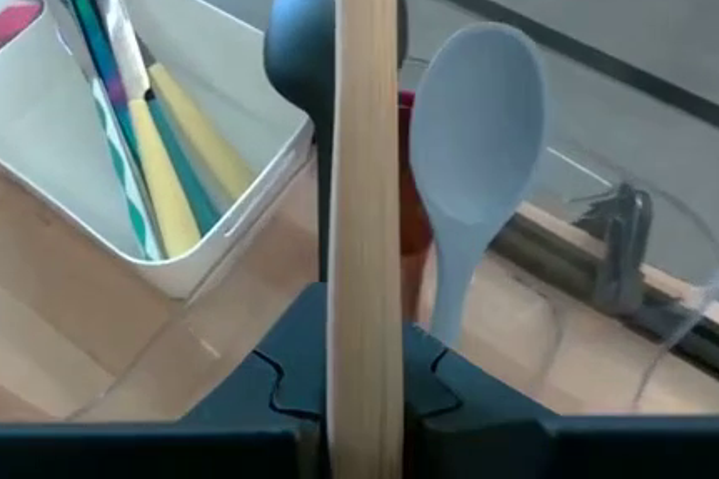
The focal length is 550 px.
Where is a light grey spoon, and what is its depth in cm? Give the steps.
Pixel: (479, 127)
Edge pixels: (464, 302), (486, 24)
Size in the image = sqrt((486 - 464)^2 + (302 - 24)^2) = 279 px
True size: about 11.7 cm
Depth = focal length * true size / size in the image = 550 * 11.7 / 279 = 23.1 cm
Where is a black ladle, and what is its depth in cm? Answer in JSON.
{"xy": [301, 32], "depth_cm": 25.9}
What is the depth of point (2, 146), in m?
0.34
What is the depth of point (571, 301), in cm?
31.0
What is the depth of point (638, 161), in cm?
130.8
